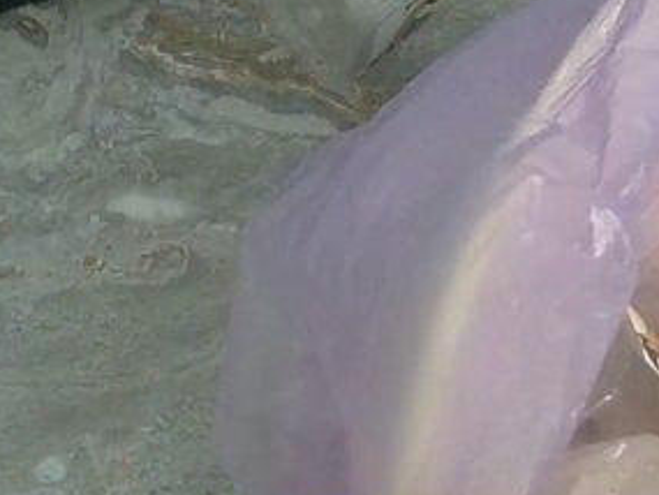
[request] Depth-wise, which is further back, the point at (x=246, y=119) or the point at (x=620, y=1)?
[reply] The point at (x=246, y=119), it's more distant.
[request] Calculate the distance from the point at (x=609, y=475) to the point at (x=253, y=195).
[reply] roughly 23.6 centimetres
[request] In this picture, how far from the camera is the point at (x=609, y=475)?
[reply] I'd say 20.6 centimetres.
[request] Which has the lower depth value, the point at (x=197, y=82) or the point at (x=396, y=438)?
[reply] The nearer one is the point at (x=396, y=438).
